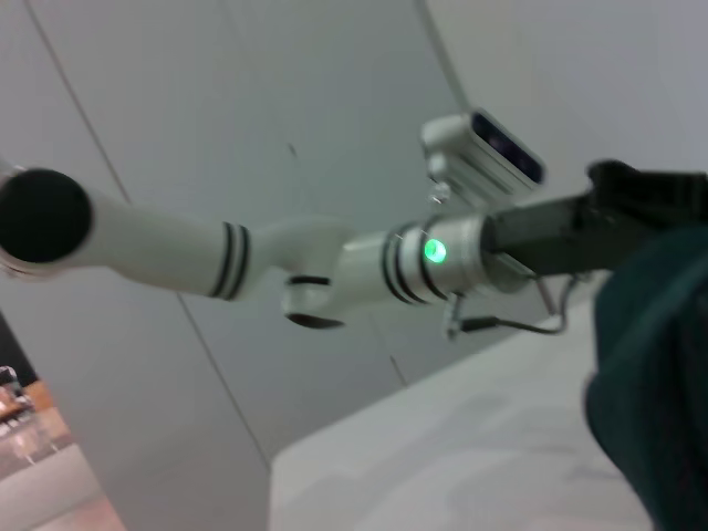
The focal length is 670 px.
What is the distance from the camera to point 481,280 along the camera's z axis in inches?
15.64

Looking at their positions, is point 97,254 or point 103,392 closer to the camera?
point 97,254

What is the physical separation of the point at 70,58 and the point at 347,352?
932 mm

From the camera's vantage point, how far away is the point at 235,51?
153.0 centimetres

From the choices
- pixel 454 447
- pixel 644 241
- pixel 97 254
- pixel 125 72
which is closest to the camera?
pixel 644 241

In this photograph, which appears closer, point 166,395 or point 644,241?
point 644,241

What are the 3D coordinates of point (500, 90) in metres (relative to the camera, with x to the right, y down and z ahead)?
(0.265, -0.341, 1.284)

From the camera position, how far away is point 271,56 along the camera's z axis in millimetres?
1536

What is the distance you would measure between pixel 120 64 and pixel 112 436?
87.3cm

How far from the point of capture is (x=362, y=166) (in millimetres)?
1590

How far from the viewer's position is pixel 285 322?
1.64 metres

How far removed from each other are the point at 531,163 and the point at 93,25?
1.36 metres

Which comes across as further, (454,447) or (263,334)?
(263,334)

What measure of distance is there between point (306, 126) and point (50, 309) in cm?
73.9

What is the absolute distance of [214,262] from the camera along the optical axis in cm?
47.9

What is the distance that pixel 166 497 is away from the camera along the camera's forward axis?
1.67 meters

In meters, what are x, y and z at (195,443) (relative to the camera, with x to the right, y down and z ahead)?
(-0.409, 0.429, 1.653)

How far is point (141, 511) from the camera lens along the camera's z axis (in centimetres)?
166.6

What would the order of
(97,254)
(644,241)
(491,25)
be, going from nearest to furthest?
(644,241) → (97,254) → (491,25)

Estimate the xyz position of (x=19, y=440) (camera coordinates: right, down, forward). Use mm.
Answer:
(-2050, 1032, 4047)

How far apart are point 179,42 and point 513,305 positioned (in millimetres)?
1013

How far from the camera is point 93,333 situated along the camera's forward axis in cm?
160.0

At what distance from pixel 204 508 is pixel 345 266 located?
4.559ft
